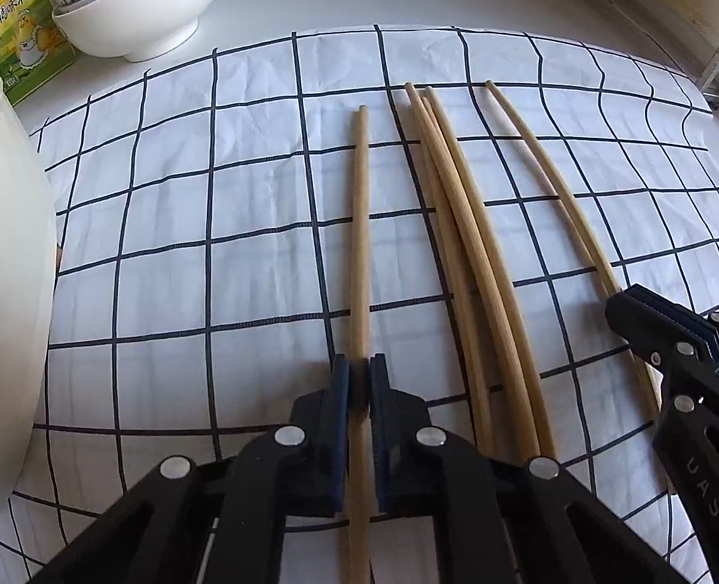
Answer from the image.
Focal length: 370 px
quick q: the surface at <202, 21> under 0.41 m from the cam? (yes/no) yes
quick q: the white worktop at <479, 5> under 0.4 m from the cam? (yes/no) yes
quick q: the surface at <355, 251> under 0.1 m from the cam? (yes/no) no
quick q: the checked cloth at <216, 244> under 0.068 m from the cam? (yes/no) no
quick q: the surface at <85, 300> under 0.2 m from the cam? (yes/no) yes
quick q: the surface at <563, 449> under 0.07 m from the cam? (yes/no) no
